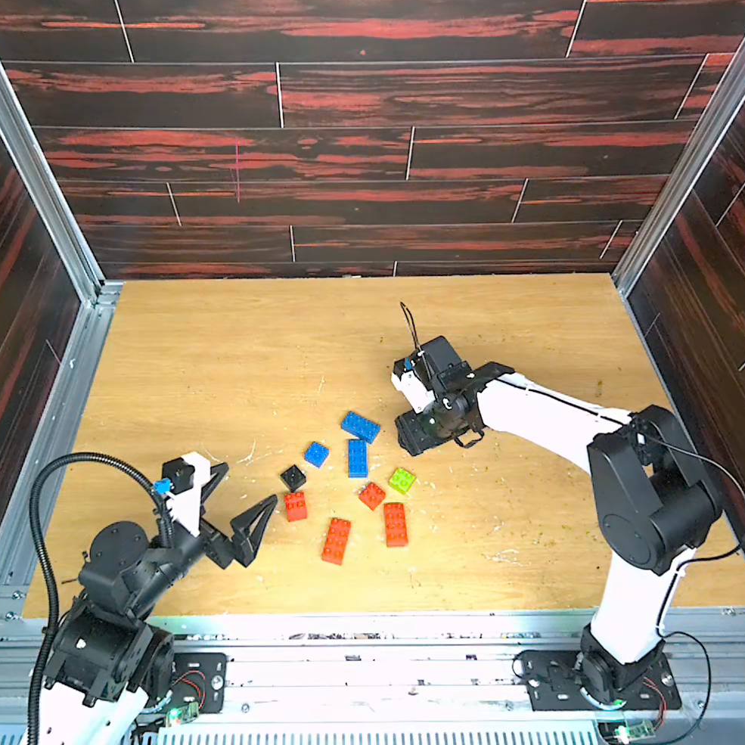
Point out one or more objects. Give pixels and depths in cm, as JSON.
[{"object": "green square brick", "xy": [401, 479], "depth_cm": 92.4}, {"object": "red tall square brick", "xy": [297, 504], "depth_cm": 87.9}, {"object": "red long brick", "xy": [333, 550], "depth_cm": 85.0}, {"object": "black square brick", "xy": [293, 476], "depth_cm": 92.4}, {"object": "aluminium front base rails", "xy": [294, 678], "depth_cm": 76.2}]
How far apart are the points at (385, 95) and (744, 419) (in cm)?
77.7
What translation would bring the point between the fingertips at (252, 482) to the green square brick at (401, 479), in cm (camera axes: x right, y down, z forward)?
22.1, 4.2, 18.3
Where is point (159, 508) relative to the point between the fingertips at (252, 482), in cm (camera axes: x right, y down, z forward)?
-9.1, 0.1, -10.9
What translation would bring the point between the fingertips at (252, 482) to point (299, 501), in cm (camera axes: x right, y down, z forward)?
5.4, 6.5, 14.3
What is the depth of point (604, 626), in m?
0.639
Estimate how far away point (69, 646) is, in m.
0.568
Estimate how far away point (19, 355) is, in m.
0.991
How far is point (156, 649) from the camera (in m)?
0.656
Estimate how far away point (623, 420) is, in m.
0.537
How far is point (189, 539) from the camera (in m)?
0.656
